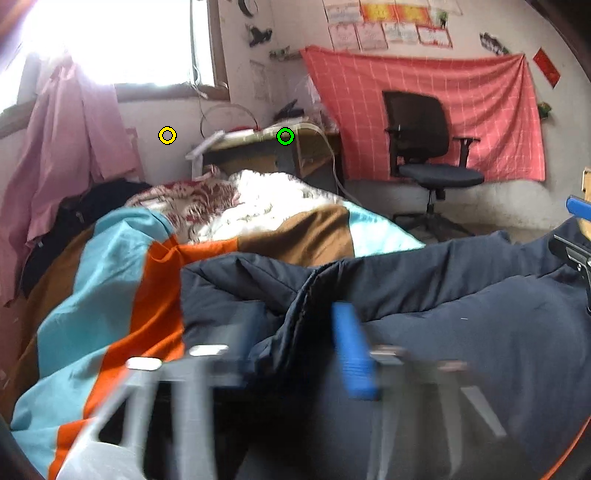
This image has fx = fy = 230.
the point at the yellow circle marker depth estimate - 22.6 in
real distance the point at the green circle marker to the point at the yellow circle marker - 15.3 in
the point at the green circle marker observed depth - 22.5 in
